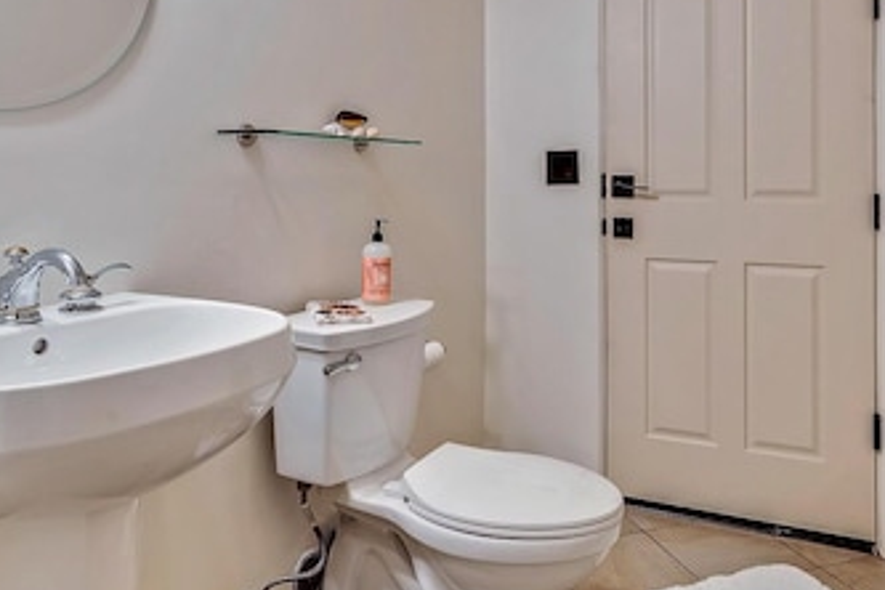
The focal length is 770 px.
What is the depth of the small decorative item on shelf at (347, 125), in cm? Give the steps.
Opposite edges: (322, 125), (380, 136)
Real size ≈ 14.0 cm
Size in the image = √((380 − 322)² + (136 − 125)²) = 59 px
Depth = focal length × real size ÷ size in the image = 770 × 14.0 ÷ 59 = 182.7 cm
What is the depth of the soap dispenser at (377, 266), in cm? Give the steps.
Opposite edges: (377, 220), (376, 304)
Real size ≈ 20.1 cm
Size in the image = √((377 − 376)² + (304 − 220)²) = 84 px
Depth = focal length × real size ÷ size in the image = 770 × 20.1 ÷ 84 = 184.3 cm
